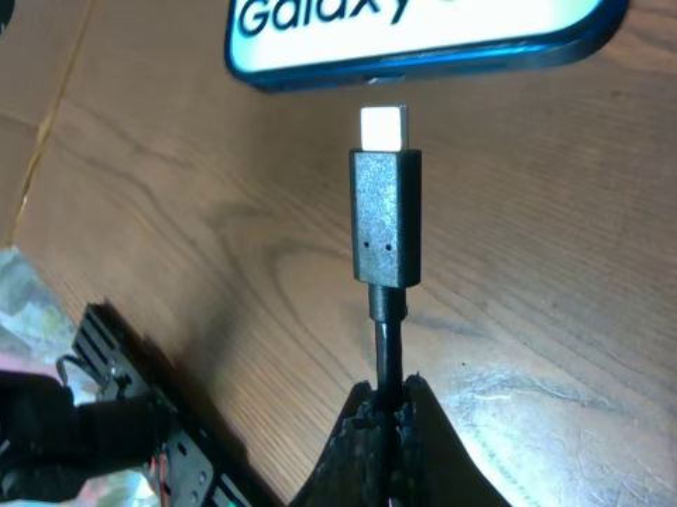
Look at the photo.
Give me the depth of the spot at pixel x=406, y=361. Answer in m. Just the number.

0.312

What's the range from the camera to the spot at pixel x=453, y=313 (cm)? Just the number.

29.6

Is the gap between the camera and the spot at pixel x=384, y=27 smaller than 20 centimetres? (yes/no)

yes

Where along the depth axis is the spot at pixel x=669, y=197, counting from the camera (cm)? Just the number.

22.7

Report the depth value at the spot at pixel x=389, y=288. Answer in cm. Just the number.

8.7

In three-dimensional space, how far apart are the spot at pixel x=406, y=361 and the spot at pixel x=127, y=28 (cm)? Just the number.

61.7

